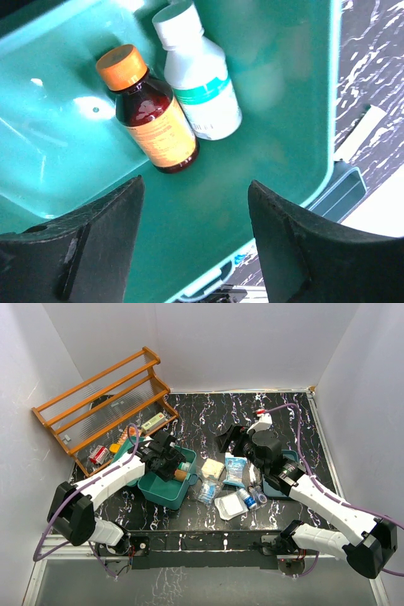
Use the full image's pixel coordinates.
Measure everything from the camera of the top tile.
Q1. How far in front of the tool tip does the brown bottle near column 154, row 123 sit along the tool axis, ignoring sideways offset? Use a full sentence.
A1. The approach depth from the fingertips to the brown bottle near column 154, row 123 is about 4.2 centimetres.

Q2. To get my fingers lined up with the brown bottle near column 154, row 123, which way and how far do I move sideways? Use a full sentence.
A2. With respect to the gripper tips, the lateral displacement of the brown bottle near column 154, row 123 is 2.7 centimetres left.

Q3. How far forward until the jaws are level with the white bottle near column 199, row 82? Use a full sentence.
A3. The axial distance from the jaws to the white bottle near column 199, row 82 is 6.3 centimetres.

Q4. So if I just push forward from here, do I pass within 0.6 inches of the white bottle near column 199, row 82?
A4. no

